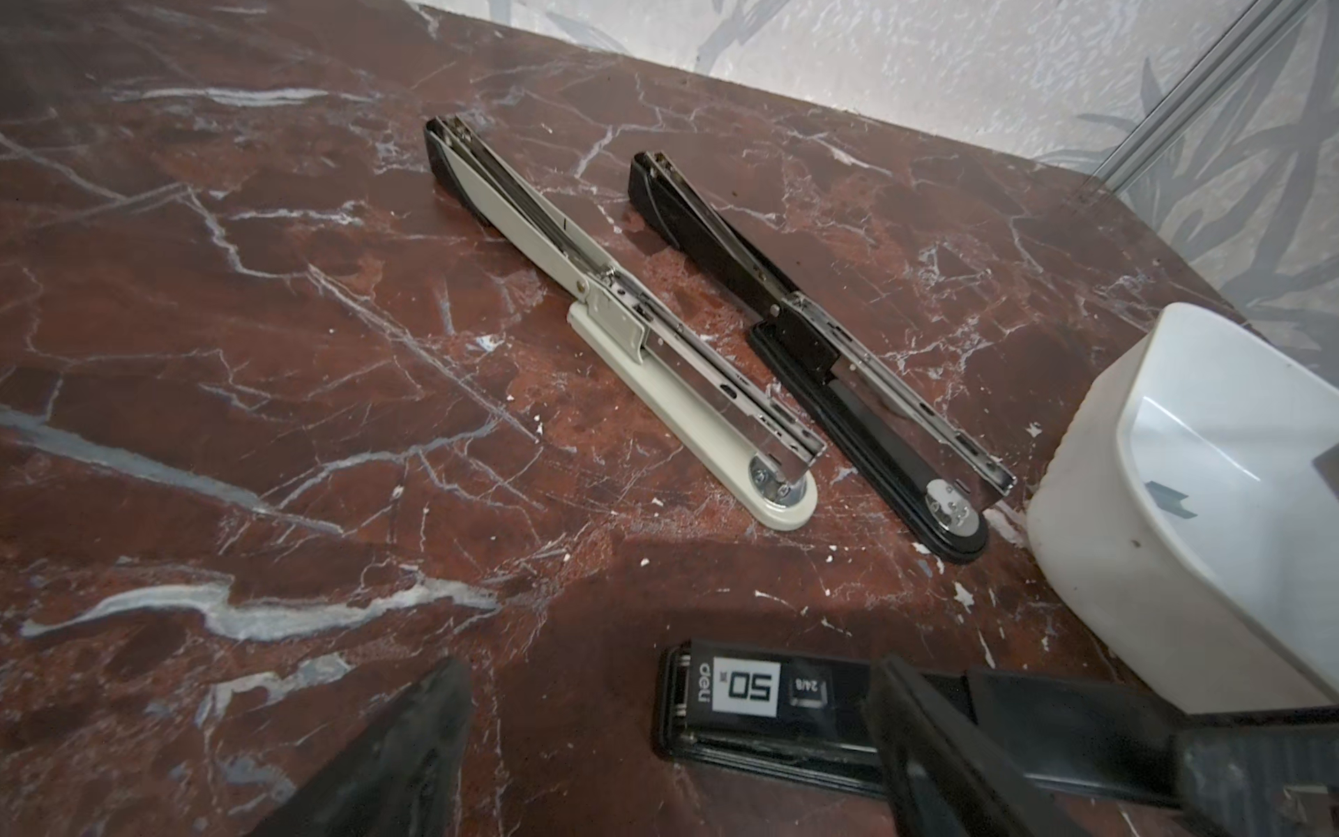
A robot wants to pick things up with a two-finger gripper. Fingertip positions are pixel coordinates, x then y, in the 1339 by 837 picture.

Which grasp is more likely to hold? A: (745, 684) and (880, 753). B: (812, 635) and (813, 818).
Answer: B

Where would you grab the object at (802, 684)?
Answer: [[782, 631], [784, 810]]

